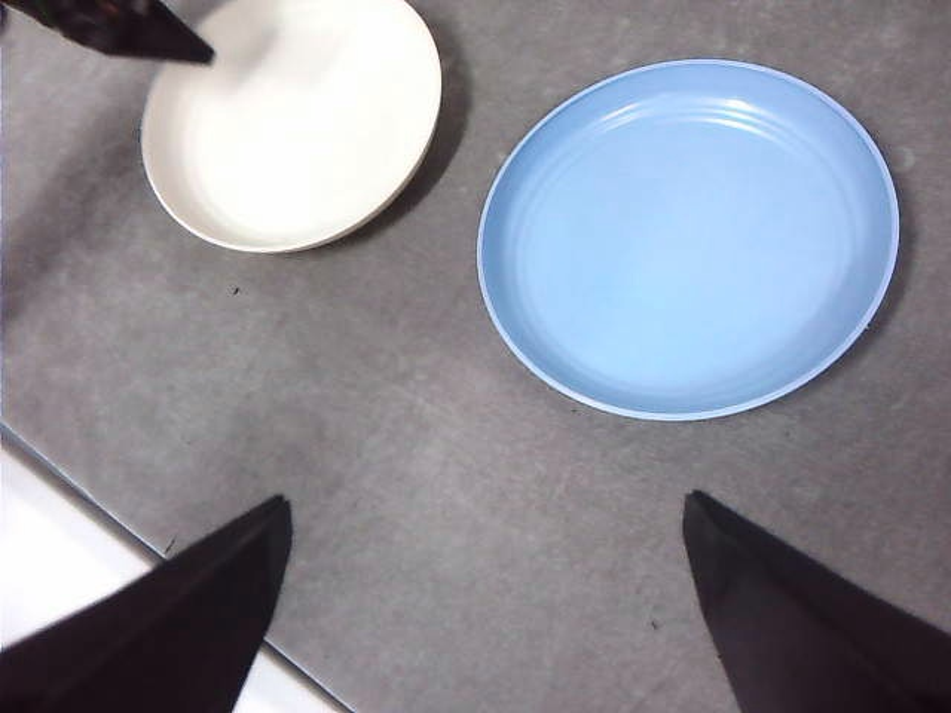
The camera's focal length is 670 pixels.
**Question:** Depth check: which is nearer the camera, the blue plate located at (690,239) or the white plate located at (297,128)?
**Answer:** the blue plate

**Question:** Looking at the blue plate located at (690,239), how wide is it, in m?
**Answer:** 0.200 m, roughly.

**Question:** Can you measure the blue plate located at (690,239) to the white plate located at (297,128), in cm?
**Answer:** My estimate is 27.1 cm.

